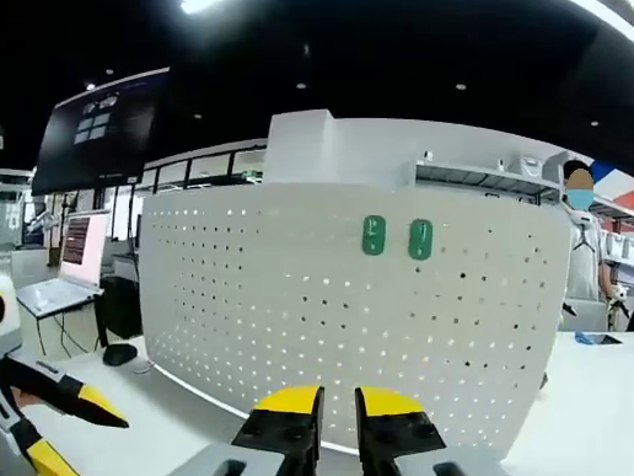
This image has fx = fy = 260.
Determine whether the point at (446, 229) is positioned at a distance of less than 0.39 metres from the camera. Yes
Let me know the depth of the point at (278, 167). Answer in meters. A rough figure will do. 2.9 metres
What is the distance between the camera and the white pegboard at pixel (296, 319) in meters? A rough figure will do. 0.3 metres
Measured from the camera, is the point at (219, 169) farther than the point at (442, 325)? Yes
